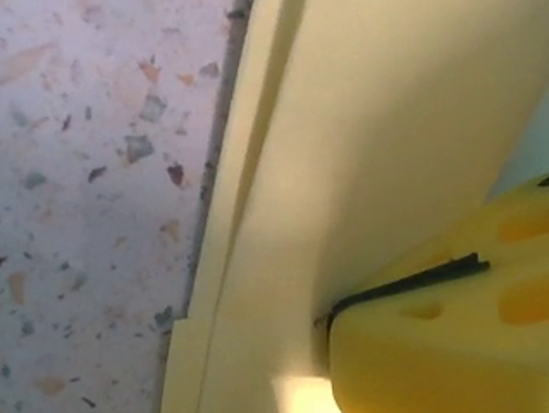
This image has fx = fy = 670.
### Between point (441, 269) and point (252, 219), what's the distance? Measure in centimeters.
2.5 cm

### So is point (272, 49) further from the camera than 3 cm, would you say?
yes

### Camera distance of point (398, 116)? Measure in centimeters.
8.9 cm

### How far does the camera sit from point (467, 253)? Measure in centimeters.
8.9 cm

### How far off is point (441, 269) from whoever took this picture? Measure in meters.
0.085 m

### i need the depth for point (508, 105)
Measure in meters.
0.102 m

